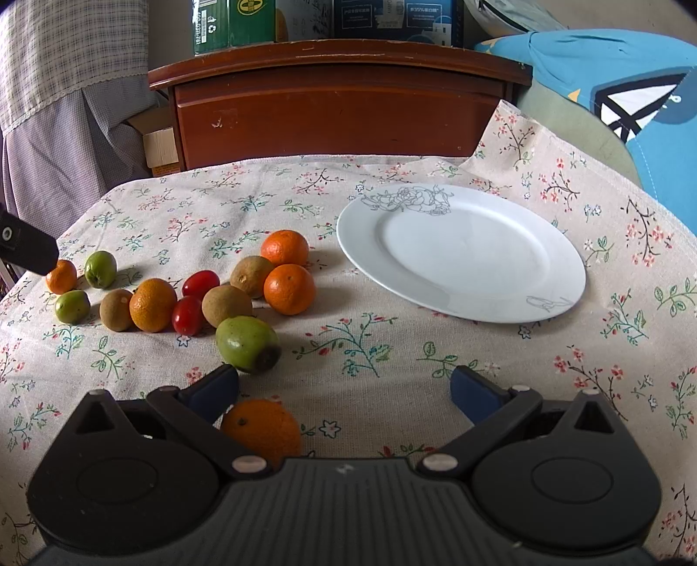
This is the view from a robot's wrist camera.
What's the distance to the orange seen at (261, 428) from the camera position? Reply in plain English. From the viewpoint of this photo, the orange seen at (261, 428) is 10.9 cm away.
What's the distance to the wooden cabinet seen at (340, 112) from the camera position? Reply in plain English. From the viewpoint of this photo, the wooden cabinet seen at (340, 112) is 36.0 cm away.
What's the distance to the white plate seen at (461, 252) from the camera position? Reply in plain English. From the viewpoint of this photo, the white plate seen at (461, 252) is 24.2 cm away.
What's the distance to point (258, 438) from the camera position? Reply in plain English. From the viewpoint of this photo, point (258, 438) is 10.6 cm away.
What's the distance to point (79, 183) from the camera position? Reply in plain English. From the viewpoint of this photo, point (79, 183) is 43.8 cm away.
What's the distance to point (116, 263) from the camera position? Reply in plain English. From the viewpoint of this photo, point (116, 263) is 24.7 cm away.
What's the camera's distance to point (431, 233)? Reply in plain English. From the lens, point (431, 233) is about 26.4 cm away.
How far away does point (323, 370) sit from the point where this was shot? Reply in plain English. By my estimate, point (323, 370) is 16.2 cm from the camera.
